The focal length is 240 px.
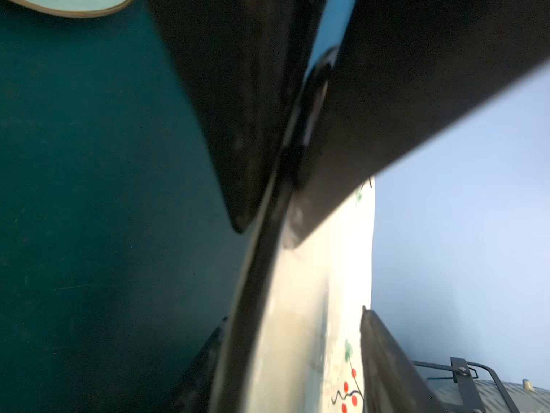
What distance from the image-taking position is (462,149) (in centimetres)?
47.8

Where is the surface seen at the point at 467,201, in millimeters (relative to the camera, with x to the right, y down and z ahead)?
(386, -9, 460)

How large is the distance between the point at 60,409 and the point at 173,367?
0.08 meters

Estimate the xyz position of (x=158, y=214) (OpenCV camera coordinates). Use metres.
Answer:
(-0.106, 0.006, 0.234)

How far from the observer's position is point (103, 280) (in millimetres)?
194

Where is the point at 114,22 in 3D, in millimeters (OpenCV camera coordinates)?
(-139, -150, 211)

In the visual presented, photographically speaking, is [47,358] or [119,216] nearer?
[47,358]

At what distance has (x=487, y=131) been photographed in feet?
1.50

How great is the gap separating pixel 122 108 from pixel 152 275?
138 millimetres

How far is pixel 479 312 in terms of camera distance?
42.8 centimetres

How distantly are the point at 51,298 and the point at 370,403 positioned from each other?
0.644 ft

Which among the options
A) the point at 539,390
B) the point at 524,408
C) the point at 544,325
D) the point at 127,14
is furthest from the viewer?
the point at 544,325

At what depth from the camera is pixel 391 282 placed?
0.51 metres

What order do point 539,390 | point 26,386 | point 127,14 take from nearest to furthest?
point 26,386 → point 127,14 → point 539,390

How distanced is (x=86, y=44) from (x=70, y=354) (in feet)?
0.69

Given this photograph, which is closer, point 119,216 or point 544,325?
point 119,216

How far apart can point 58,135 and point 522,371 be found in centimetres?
66.6

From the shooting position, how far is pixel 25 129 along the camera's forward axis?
0.16 m

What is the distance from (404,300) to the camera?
0.49 m

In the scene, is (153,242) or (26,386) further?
(153,242)

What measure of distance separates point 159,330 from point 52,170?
14.3 cm

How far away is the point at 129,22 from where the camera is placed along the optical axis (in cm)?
22.3

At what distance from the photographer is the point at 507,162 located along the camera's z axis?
1.426 ft
